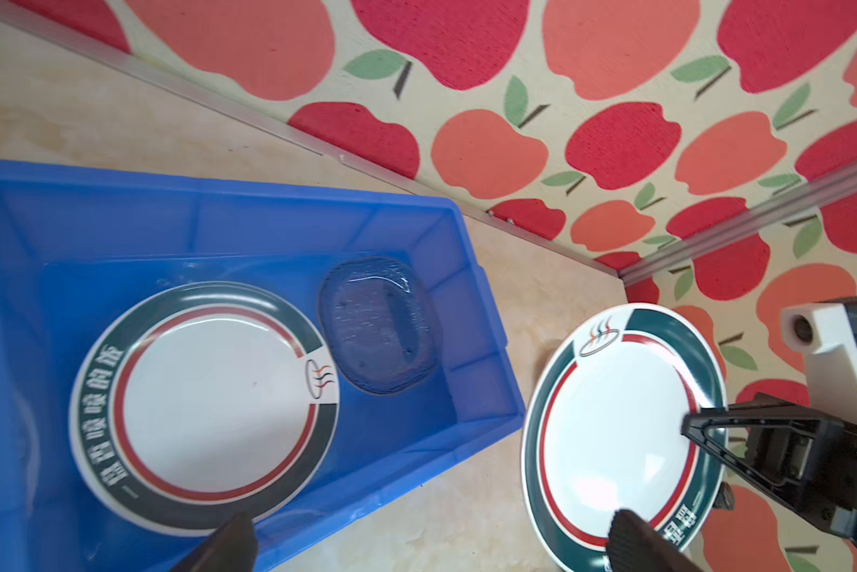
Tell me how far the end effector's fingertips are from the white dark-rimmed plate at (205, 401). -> 258 mm
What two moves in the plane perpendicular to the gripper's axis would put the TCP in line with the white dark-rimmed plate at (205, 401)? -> 175 mm to the left, then 92 mm down
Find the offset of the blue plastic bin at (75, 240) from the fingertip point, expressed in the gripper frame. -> 242 mm to the left, then 21 mm up, then 186 mm forward
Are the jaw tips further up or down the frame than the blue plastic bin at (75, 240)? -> down
